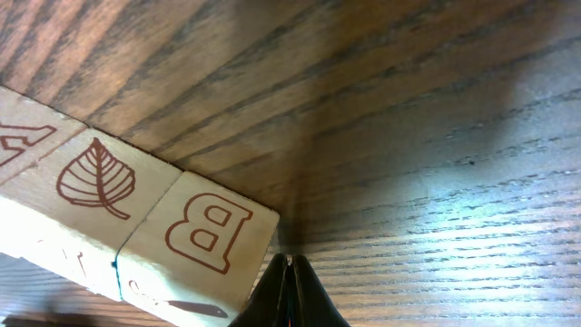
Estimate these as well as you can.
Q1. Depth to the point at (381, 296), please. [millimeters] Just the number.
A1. 100

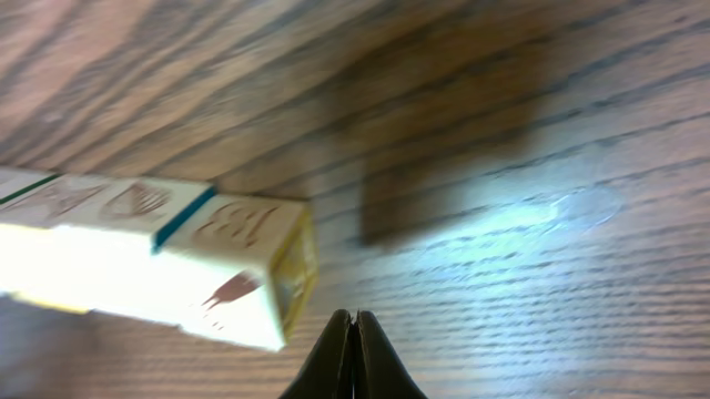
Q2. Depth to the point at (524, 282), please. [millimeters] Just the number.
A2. 103

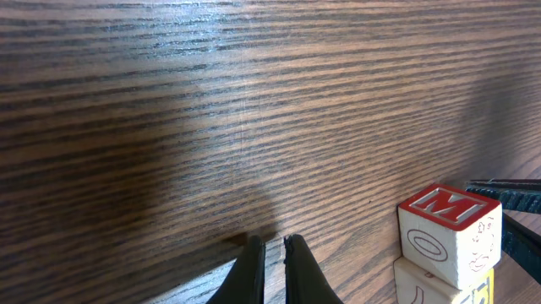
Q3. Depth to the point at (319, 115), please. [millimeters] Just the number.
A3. 103

